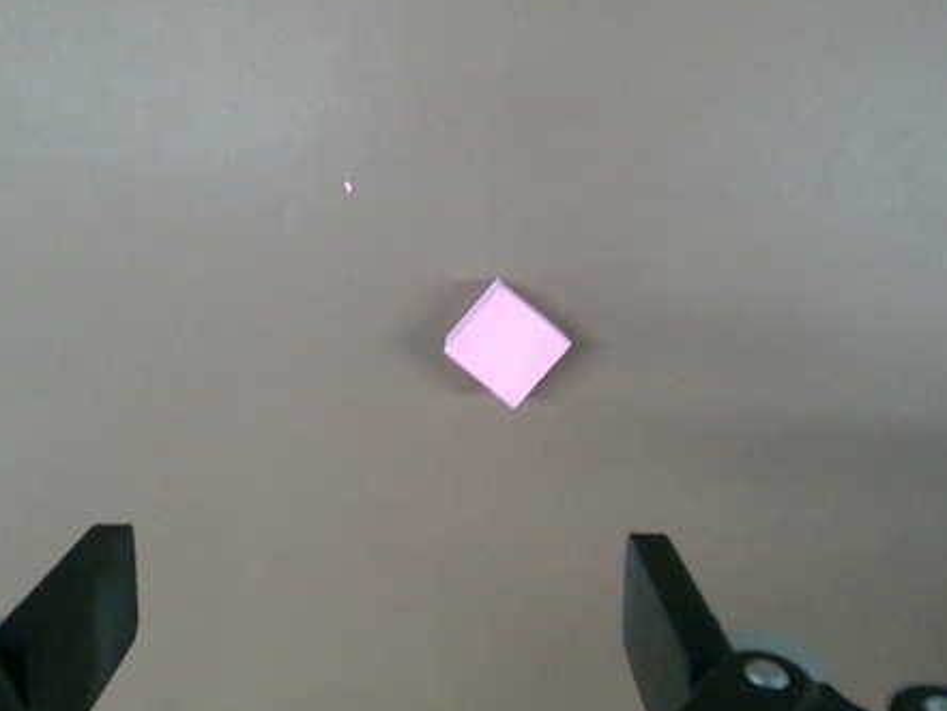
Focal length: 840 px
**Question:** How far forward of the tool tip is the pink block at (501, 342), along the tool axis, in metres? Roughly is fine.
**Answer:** Roughly 0.40 m.

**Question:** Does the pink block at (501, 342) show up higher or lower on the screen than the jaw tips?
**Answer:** Higher.

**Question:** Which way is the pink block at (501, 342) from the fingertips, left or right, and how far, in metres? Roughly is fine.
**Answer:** Right 0.05 m.

